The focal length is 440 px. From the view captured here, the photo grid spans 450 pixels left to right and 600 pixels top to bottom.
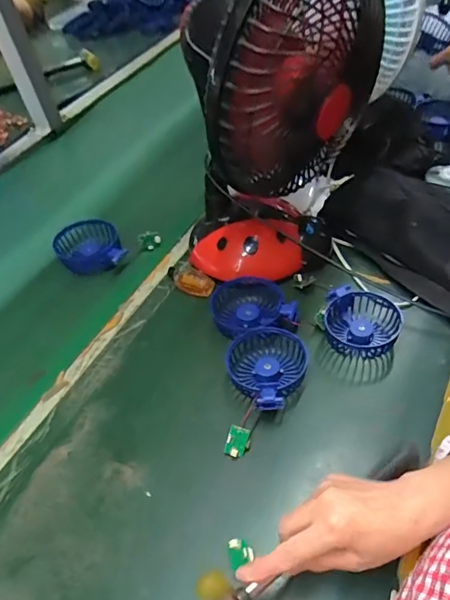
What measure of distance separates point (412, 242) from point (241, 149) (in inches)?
10.00

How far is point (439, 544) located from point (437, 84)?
2.848 ft

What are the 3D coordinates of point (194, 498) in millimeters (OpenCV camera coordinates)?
(-29, 200, 408)

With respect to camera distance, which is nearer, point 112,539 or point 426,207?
point 112,539

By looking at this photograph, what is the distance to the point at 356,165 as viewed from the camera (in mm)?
726

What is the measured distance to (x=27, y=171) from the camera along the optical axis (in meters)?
0.941

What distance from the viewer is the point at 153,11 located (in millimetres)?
1284

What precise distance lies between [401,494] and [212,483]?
7.63 inches

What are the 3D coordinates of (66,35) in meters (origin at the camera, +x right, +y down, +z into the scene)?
(-0.334, -0.541, 1.278)

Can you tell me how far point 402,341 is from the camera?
1.728 feet

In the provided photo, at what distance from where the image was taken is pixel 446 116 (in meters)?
0.765

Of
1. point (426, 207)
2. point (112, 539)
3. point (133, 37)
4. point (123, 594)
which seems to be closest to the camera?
point (123, 594)

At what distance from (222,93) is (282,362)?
0.836 ft

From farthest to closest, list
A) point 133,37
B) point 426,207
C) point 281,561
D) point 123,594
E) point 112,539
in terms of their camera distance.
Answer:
point 133,37
point 426,207
point 112,539
point 123,594
point 281,561

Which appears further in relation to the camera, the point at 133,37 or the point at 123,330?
the point at 133,37

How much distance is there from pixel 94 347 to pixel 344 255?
35.2 centimetres

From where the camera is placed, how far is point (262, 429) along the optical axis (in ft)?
1.481

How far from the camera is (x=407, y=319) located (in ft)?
1.768

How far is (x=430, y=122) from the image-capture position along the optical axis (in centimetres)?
76.6

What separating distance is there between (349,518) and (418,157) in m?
0.627

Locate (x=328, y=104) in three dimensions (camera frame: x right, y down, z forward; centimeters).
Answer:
(10.3, -16.5, 47.5)

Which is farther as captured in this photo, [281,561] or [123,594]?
[123,594]

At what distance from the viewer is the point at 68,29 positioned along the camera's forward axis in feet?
4.169
